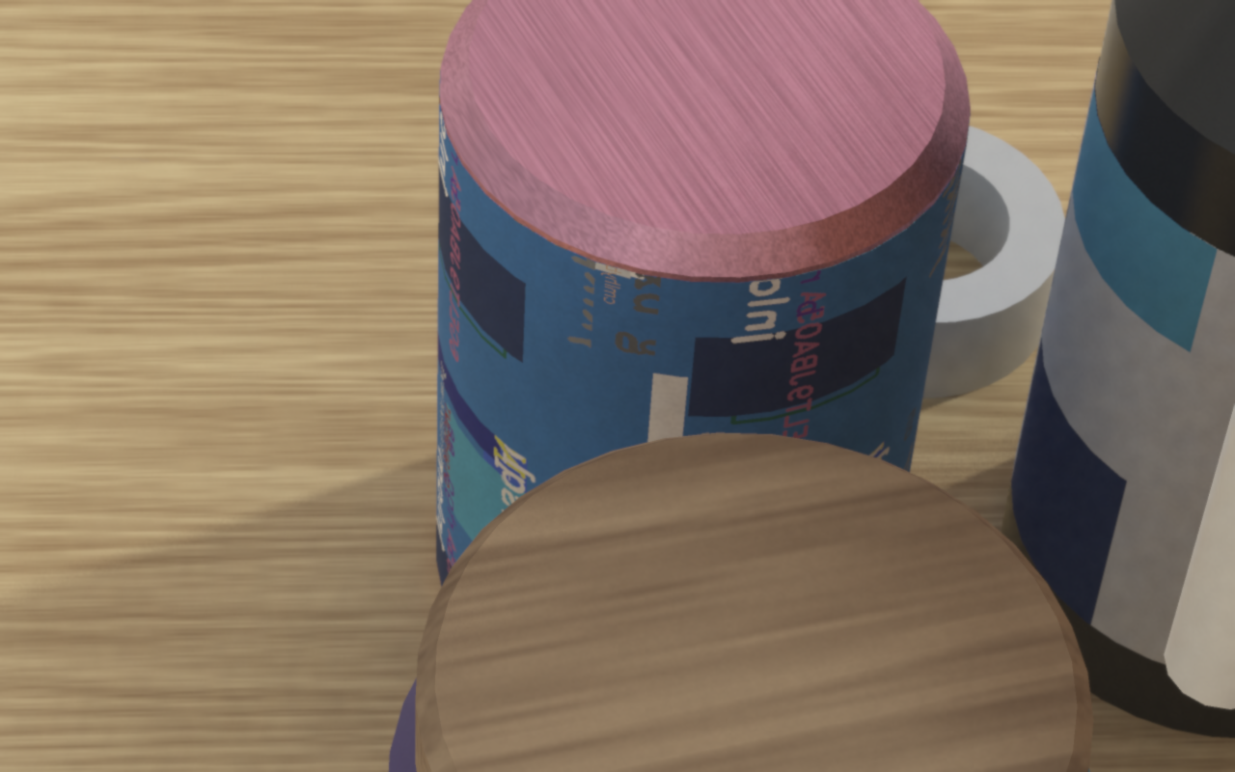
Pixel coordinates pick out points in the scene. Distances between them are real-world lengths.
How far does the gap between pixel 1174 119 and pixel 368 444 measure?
16.7 cm

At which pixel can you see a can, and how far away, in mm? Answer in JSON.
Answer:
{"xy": [685, 232], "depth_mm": 419}

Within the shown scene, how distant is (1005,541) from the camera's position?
0.35m

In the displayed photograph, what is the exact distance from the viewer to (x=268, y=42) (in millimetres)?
604

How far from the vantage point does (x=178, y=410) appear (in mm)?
541

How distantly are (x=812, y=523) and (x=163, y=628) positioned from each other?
0.19 metres

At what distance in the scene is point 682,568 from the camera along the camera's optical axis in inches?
13.47

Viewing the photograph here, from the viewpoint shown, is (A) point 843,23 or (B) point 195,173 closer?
(A) point 843,23

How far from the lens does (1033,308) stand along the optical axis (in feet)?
1.79

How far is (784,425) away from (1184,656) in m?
0.14

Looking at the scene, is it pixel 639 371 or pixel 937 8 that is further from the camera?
pixel 937 8

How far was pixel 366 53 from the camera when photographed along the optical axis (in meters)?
0.60

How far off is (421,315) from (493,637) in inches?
8.98

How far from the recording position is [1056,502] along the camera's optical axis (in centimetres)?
49.3

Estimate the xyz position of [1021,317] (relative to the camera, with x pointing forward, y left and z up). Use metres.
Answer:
(0.545, -0.069, 0.012)

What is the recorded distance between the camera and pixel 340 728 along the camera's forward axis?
0.50 meters

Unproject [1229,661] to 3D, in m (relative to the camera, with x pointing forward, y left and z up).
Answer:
(0.303, -0.058, -0.026)

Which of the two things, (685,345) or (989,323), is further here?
(989,323)
